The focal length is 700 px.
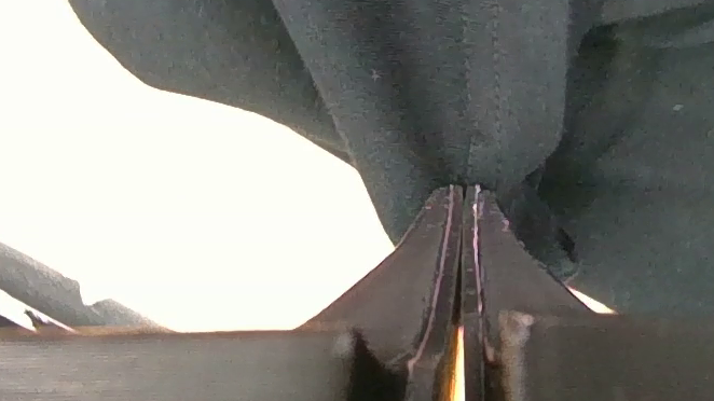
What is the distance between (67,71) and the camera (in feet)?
0.708

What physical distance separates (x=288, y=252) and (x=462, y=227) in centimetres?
10.1

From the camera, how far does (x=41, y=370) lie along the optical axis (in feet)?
0.120

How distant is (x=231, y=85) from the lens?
0.163 metres

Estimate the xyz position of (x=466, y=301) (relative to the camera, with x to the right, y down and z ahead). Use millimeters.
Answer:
(14, 13, 89)

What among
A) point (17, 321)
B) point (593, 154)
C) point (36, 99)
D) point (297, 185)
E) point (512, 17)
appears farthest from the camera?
point (17, 321)

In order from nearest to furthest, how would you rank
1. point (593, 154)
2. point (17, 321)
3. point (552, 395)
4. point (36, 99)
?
point (552, 395)
point (593, 154)
point (36, 99)
point (17, 321)

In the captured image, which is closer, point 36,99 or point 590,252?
point 590,252

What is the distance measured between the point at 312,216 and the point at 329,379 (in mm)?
169

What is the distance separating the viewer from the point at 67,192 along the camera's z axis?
23.3 cm

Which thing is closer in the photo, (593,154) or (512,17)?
(512,17)

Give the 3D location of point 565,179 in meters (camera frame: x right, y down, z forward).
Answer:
(0.051, -0.005, 0.166)

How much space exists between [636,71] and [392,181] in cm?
6.1

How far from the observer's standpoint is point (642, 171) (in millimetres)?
159

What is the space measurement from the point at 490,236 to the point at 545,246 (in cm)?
5.4

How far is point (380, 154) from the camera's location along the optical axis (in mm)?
143

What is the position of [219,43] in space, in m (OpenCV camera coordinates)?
(-0.030, -0.035, 0.156)

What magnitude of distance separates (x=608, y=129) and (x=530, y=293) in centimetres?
8.1

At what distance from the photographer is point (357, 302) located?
0.294 feet

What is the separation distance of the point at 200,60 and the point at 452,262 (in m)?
0.085

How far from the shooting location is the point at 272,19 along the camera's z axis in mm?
153

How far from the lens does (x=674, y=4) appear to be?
0.431 ft
